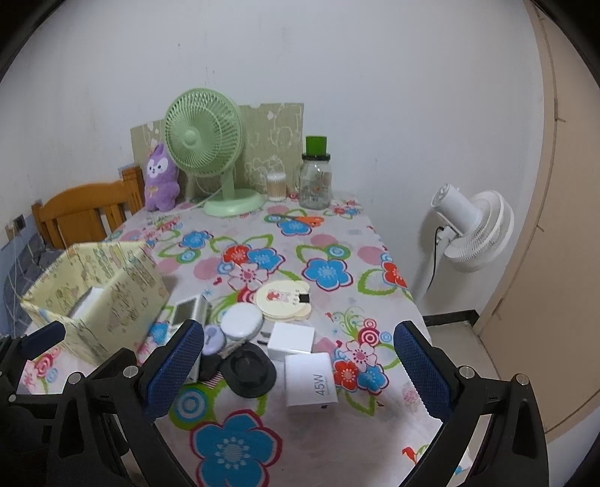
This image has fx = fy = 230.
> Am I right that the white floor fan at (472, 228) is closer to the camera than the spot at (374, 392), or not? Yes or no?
no
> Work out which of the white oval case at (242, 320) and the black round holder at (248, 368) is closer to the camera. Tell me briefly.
I'd say the black round holder.
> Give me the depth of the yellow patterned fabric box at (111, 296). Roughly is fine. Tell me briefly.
That's 18 centimetres.
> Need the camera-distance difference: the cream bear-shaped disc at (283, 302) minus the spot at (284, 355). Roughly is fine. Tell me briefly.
It's 7 centimetres deeper.
